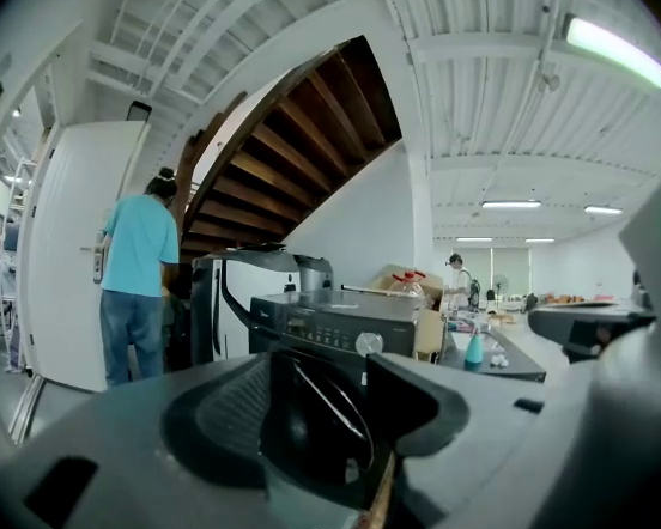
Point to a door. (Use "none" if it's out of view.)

(x=327, y=408)

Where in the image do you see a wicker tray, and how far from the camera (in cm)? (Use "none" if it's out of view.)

none

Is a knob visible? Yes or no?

Yes

